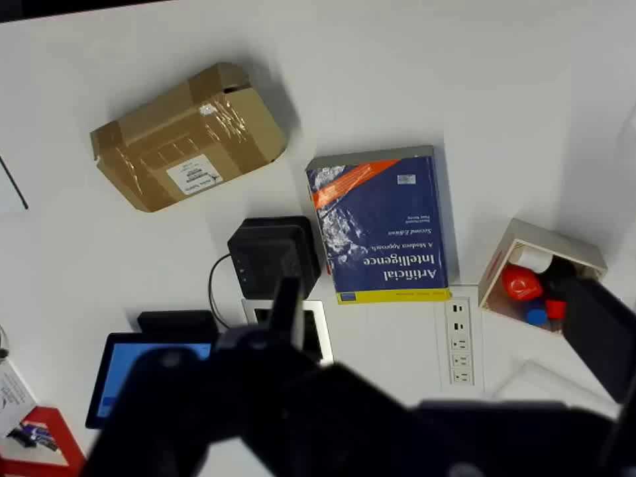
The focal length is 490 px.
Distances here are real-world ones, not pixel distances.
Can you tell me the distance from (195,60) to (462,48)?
14.43 inches

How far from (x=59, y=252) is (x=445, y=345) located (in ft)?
2.42

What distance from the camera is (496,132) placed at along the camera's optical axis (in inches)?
25.76

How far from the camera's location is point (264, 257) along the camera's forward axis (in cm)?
72.8

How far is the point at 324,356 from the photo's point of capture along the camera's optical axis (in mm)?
923

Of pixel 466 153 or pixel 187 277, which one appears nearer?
pixel 466 153

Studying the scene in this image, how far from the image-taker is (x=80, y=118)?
798 millimetres

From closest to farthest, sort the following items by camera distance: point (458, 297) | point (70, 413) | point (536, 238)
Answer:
point (536, 238)
point (458, 297)
point (70, 413)

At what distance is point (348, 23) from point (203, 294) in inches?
21.16

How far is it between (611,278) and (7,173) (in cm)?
98.2

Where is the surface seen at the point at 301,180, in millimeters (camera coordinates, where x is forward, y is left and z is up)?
(762, 25, 91)

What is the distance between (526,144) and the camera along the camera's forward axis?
652mm

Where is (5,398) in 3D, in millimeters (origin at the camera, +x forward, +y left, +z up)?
(1072, 666, -342)

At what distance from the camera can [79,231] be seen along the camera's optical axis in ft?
2.98

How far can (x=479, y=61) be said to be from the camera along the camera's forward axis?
61.3 cm

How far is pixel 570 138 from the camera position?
24.91 inches

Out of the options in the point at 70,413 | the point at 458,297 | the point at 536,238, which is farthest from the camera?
the point at 70,413

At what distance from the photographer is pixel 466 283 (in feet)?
2.58

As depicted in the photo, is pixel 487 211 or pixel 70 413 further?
pixel 70 413

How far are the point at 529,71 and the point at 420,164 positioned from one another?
178 millimetres

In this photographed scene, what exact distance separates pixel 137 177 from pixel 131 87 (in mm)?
160

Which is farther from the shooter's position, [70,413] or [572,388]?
[70,413]

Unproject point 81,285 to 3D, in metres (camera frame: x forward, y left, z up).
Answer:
(0.974, 0.461, -0.092)
